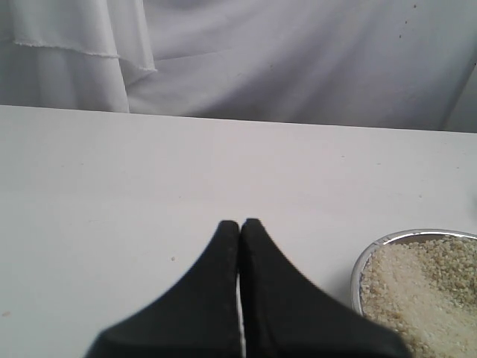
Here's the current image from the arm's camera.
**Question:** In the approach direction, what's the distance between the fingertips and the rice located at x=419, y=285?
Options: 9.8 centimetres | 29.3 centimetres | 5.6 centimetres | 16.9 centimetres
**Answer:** 16.9 centimetres

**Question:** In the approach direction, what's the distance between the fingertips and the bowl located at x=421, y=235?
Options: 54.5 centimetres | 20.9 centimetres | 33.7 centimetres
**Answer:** 20.9 centimetres

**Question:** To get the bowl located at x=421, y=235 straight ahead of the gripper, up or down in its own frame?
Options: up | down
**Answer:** down

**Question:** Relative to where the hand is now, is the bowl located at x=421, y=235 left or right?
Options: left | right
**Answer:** right

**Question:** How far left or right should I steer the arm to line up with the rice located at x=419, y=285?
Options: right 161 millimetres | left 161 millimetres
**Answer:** right 161 millimetres

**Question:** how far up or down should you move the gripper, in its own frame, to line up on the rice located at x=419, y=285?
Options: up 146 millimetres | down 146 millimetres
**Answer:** down 146 millimetres

